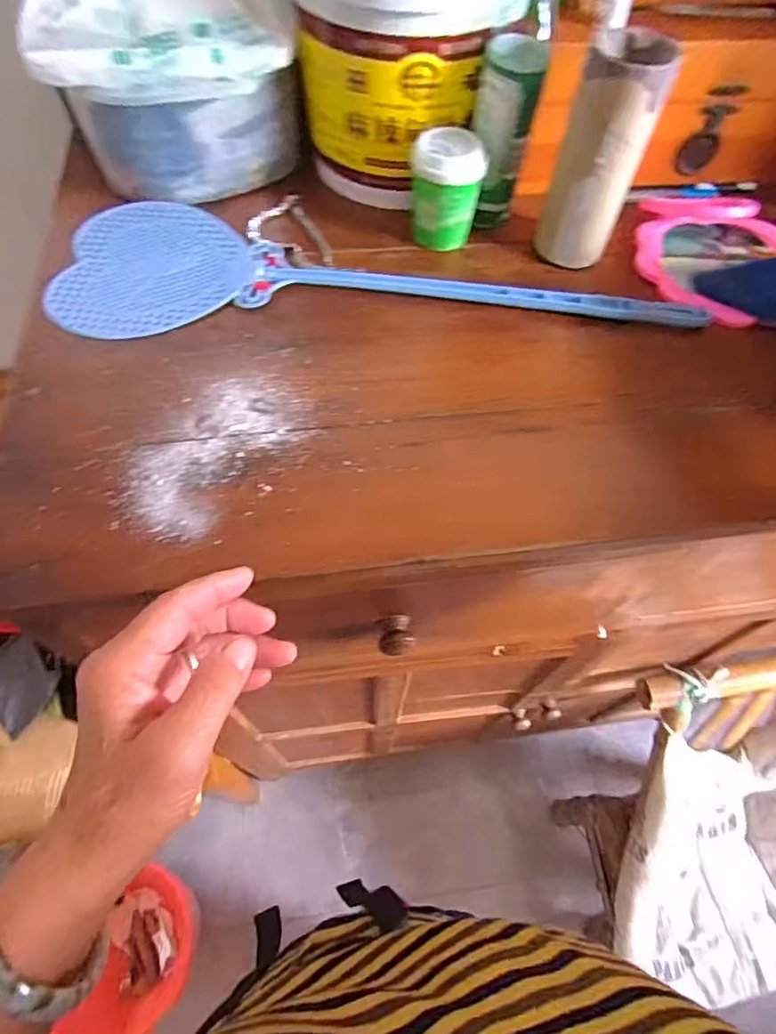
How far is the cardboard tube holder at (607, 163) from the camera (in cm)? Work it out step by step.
Edges: (642, 27), (563, 268)
True span ≈ 19.3 cm
Span in pixels = √((642 - 563)² + (268 - 27)²) = 254 px
Focal length ≈ 560 px
Distance from the camera = focal length · true span / span in pixels = 560 · 19.3 / 254 = 42.6 cm
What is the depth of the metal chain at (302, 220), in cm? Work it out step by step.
Edges: (285, 196), (330, 267)
True span ≈ 7.2 cm
Span in pixels = √((330 - 285)² + (267 - 196)²) = 84 px
Distance from the camera = focal length · true span / span in pixels = 560 · 7.2 / 84 = 48.0 cm
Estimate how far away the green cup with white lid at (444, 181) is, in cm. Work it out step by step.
Edges: (448, 126), (448, 252)
True span ≈ 10.3 cm
Span in pixels = 252 - 126 = 126 px
Distance from the camera = focal length · true span / span in pixels = 560 · 10.3 / 126 = 45.8 cm
